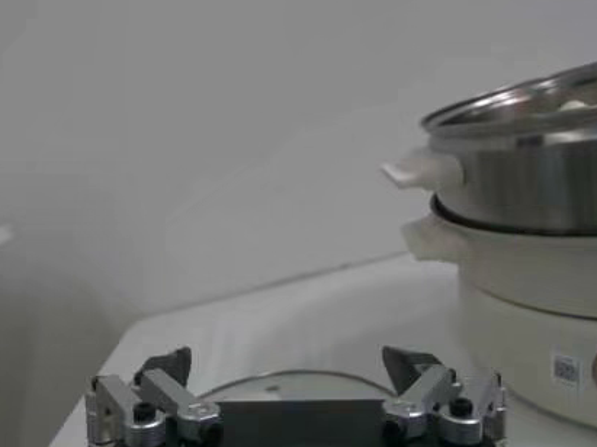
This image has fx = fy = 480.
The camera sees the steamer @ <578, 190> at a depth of twenty-eight centimetres.
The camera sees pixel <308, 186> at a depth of seventy-two centimetres.
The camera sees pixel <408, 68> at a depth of sixty-eight centimetres.
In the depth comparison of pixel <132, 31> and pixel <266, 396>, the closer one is pixel <266, 396>.
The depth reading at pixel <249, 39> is sixty-seven centimetres.
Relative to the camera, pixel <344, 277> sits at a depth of seventy-one centimetres.
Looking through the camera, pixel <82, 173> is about seventy centimetres away.
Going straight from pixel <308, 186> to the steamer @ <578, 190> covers forty-seven centimetres.
